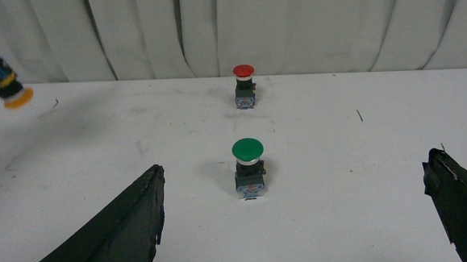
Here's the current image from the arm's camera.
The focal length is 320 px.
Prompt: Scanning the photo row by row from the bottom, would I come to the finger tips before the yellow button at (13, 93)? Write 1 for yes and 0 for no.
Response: 1

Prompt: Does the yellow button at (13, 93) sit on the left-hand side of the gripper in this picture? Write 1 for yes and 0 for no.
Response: 1

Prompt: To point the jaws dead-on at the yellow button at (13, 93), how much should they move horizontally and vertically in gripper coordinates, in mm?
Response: 309 millimetres left, then 125 millimetres down

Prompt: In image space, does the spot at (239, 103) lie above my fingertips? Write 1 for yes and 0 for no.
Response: 1

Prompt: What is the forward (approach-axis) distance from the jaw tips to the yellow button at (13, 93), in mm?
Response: 263 millimetres

